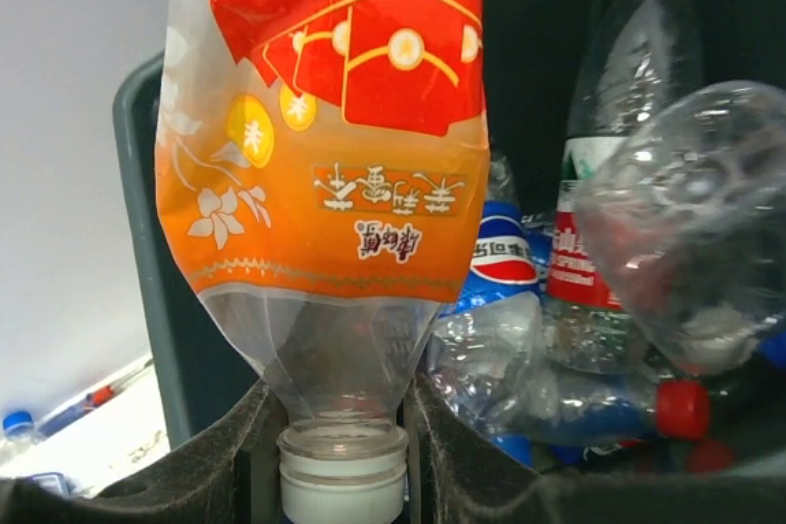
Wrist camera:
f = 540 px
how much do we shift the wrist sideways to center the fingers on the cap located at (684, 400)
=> right 17.4 cm
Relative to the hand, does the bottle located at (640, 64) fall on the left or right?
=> right
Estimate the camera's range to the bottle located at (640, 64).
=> ~27.4 cm
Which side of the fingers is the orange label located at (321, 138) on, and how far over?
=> left 0.3 cm
